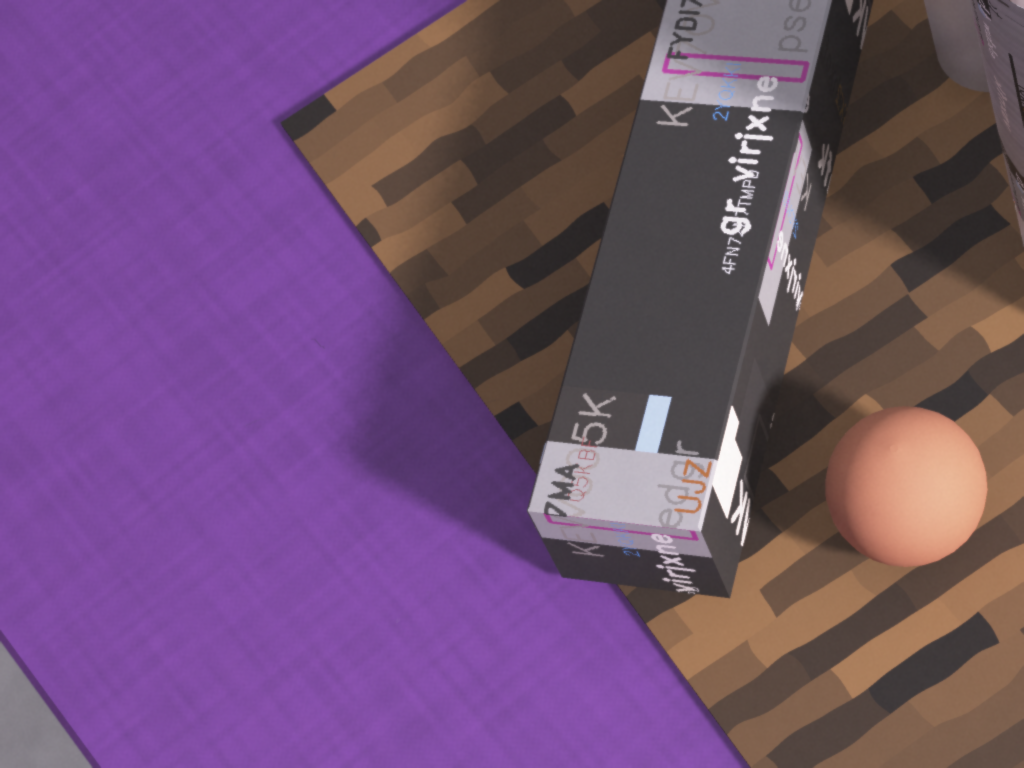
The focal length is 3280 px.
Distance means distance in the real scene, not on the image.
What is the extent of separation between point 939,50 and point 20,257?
27.0 centimetres

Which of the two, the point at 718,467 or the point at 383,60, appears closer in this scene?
the point at 718,467

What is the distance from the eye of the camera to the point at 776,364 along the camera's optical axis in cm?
85.2

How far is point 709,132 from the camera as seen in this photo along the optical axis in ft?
2.81

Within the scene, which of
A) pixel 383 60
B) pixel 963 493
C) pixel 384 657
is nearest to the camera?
pixel 963 493

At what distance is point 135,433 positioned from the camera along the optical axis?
35.67 inches

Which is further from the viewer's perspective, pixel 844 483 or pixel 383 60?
pixel 383 60

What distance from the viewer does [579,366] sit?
0.83 meters

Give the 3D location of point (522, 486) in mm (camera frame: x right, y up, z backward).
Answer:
(3, -27, -867)

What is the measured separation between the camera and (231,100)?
955 millimetres

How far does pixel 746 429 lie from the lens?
831mm

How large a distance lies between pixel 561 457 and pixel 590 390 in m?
0.02

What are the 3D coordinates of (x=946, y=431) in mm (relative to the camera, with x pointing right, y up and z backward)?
(106, -12, -802)

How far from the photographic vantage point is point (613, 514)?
807 mm

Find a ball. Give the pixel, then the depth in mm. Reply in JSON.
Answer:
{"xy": [906, 486], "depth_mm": 793}

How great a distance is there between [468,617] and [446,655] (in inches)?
0.46

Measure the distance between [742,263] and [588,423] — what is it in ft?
0.19

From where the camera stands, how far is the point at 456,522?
0.87m
